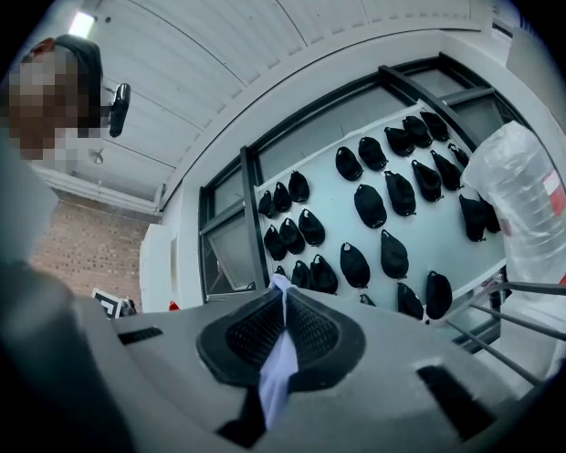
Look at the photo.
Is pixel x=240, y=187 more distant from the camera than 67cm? Yes.
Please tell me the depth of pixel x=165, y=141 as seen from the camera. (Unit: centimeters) 121.6cm.
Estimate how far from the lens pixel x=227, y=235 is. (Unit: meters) 1.513m.
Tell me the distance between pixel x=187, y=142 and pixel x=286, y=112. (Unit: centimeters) 127.5cm.
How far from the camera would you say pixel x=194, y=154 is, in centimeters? 142.0cm.
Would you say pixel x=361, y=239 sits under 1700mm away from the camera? Yes.
